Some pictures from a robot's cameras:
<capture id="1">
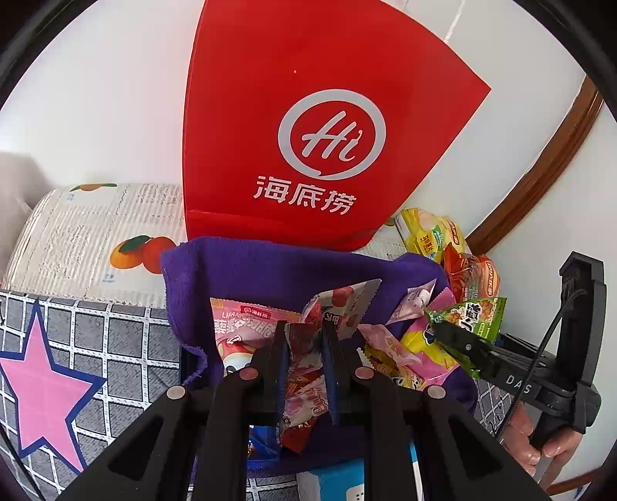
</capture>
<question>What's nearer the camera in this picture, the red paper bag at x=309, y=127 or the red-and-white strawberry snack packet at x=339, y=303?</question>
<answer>The red-and-white strawberry snack packet.</answer>
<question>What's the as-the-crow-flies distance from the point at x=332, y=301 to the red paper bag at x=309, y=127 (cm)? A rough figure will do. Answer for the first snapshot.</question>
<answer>~12 cm.</answer>
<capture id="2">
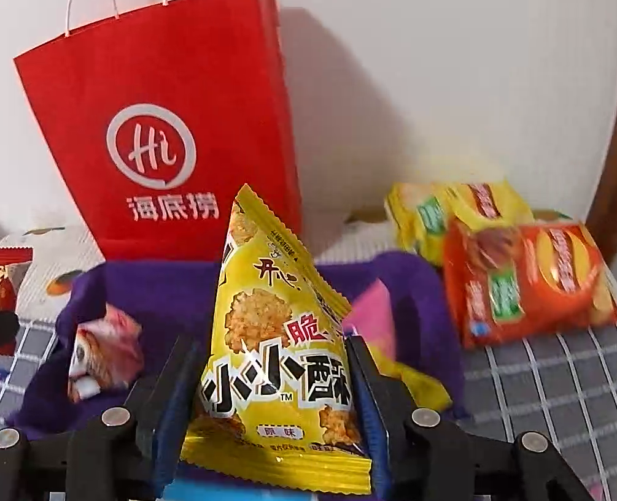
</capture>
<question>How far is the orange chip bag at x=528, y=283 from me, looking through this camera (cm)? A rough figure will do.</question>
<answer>~29 cm.</answer>
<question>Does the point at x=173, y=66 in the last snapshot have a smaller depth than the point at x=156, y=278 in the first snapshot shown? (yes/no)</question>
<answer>No.</answer>
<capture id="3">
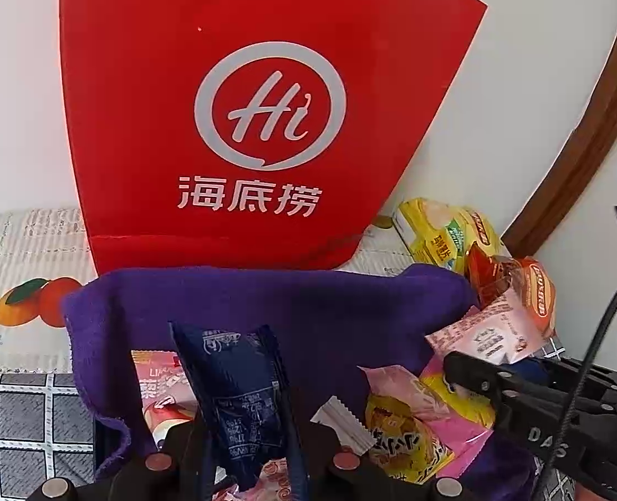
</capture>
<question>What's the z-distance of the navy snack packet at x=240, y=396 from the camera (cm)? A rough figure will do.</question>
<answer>~10 cm.</answer>
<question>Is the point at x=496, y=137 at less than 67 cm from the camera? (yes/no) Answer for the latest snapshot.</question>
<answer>Yes.</answer>
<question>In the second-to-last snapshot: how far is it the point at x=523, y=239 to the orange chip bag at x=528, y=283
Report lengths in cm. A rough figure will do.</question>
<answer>~4 cm.</answer>
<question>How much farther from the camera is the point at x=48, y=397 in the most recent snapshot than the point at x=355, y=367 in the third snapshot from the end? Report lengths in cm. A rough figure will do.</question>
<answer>8 cm.</answer>
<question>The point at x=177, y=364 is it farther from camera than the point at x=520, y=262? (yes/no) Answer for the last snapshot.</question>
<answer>No.</answer>
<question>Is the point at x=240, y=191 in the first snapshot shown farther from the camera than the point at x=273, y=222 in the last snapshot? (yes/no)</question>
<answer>No.</answer>
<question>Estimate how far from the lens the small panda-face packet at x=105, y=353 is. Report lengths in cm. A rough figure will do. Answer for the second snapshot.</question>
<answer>~27 cm.</answer>
